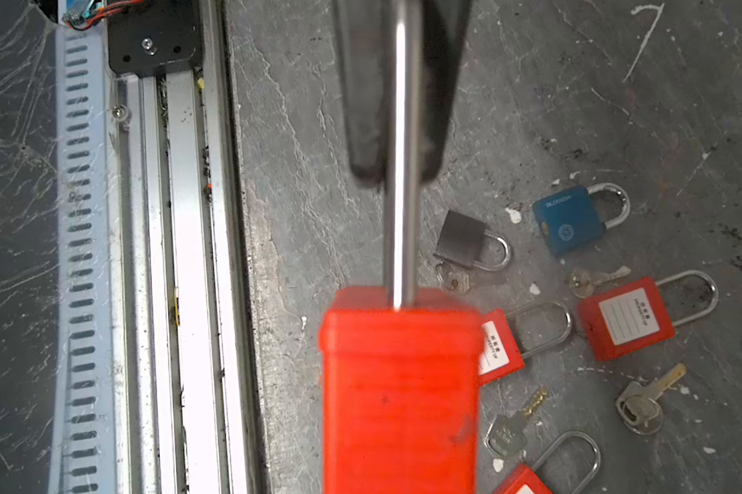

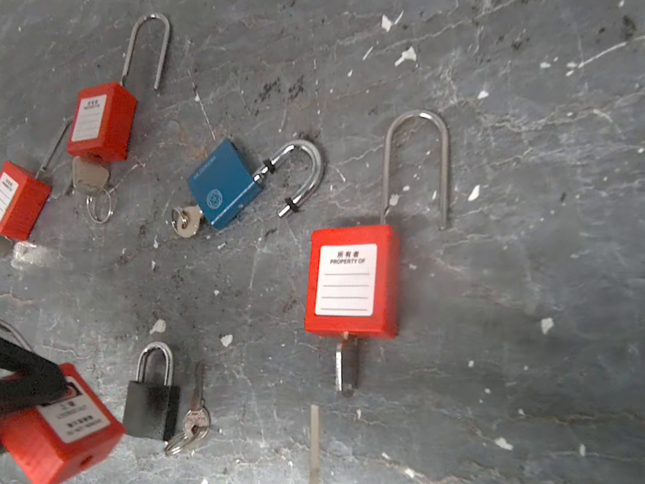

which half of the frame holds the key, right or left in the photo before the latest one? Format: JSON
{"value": "right"}
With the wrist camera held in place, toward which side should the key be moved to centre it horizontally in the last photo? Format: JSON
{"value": "right"}
